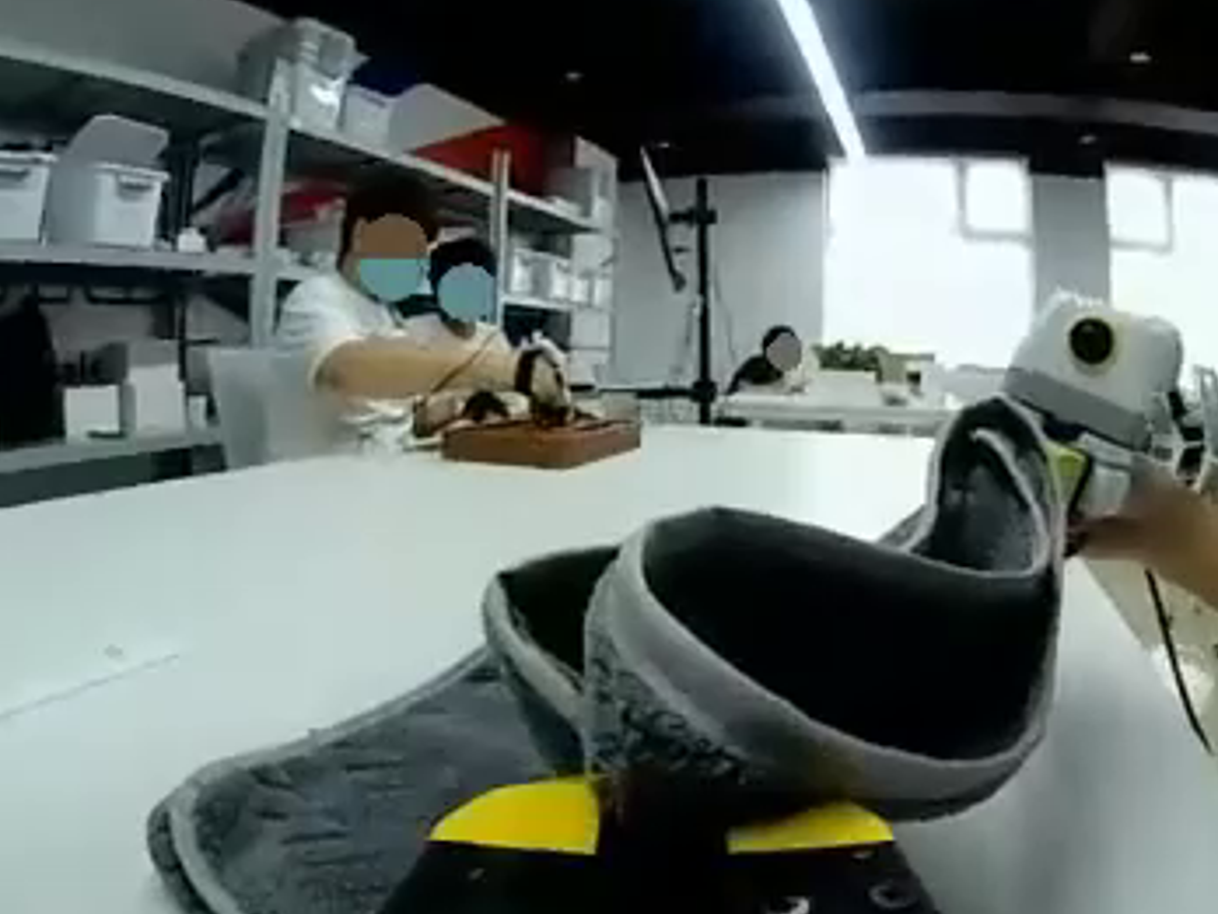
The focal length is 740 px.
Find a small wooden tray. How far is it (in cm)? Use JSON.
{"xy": [495, 446], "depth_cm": 122.4}
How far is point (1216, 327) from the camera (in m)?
4.684
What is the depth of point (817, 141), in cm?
561.9
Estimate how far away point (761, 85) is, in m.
4.705
